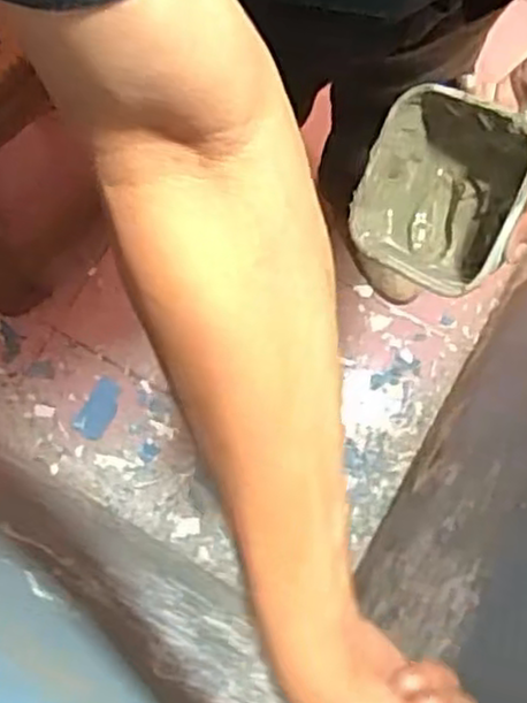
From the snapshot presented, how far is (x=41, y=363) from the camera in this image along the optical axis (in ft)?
4.267

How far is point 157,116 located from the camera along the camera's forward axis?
30.7 cm

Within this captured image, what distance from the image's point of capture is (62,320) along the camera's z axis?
4.299 feet

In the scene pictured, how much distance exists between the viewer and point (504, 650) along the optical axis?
0.508m

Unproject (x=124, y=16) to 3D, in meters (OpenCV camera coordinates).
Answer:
(-0.046, -0.112, 0.274)

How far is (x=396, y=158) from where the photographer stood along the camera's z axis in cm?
55.1

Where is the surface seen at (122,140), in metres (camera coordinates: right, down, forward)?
(-0.054, -0.081, 0.318)

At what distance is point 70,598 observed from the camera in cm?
64.1

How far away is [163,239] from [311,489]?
0.404 feet

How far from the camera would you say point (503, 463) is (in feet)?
2.458

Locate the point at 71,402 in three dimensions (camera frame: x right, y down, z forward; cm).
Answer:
(-29.7, 7.7, 129.5)

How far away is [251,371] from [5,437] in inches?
40.15

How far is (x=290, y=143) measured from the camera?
0.353m

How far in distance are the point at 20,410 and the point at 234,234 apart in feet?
3.364

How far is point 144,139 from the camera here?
0.320m

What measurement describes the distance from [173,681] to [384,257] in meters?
0.341
